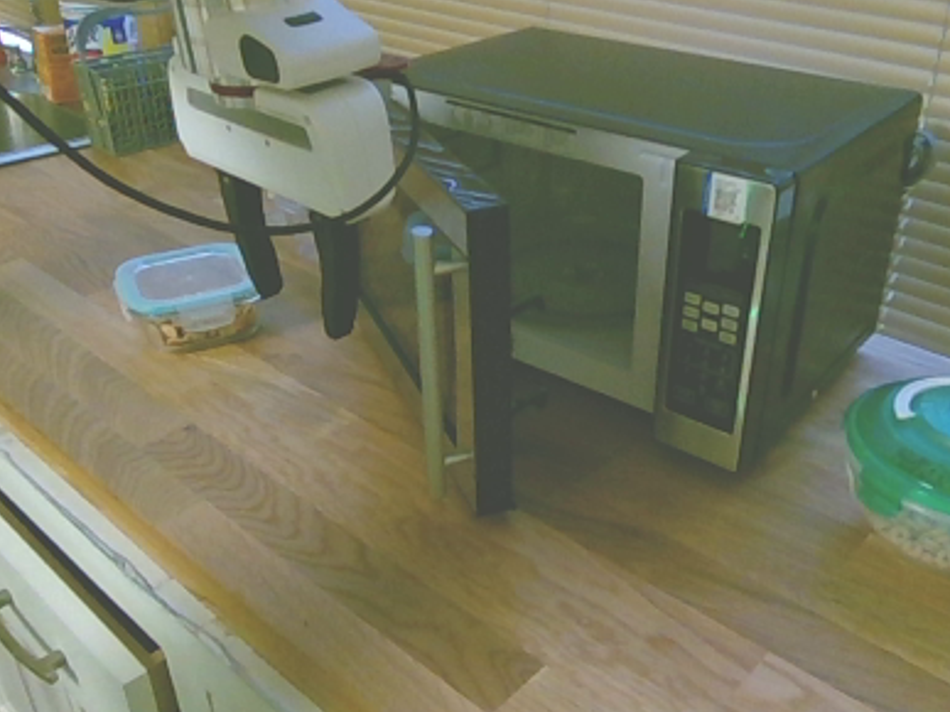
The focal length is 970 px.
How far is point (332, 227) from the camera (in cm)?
59.6
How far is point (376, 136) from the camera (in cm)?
55.3
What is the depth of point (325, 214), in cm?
58.9
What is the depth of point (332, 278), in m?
0.62
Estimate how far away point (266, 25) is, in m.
0.53
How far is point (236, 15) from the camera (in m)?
0.54
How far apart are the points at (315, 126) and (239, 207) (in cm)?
15.6
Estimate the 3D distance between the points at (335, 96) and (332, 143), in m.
0.03
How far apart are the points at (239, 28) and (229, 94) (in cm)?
5.4
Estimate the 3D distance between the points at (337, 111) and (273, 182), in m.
0.09
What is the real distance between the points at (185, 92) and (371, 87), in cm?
16.4
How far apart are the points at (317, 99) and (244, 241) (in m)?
0.18
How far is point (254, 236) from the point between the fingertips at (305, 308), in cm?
6.1
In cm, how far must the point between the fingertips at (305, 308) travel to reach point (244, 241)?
6.3
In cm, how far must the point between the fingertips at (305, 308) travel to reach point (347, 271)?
7.1
